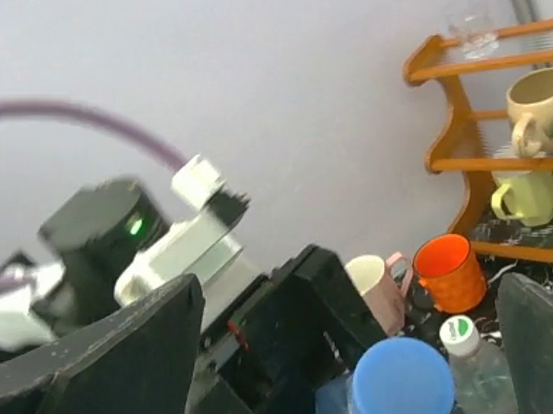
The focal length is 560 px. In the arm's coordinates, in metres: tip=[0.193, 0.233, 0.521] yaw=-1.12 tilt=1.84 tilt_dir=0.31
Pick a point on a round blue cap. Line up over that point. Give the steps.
Round blue cap: pixel (404, 393)
Spot straight below the gripper: (418, 395)
Gap right in the image ~ -0.004 m
Gap up in the image ~ 0.002 m
Image right, in the arm's axes = (cos(yaw), sin(yaw)) = (cos(-1.12), sin(-1.12)) = (0.436, -0.900)
Image up, in the arm's axes = (-sin(yaw), cos(yaw)) = (0.900, 0.436)
Move = gap right * image right + gap up * image up = -0.004 * (0.436, -0.900) + 0.002 * (0.900, 0.436) = (0.000, 0.004) m
New position = tip + move = (0.193, 0.233) + (0.000, 0.004) = (0.193, 0.237) m
Length of the move = sqrt(0.000**2 + 0.004**2) = 0.004 m
Lined up to begin with (within 0.02 m)? 0.004 < 0.02, so yes
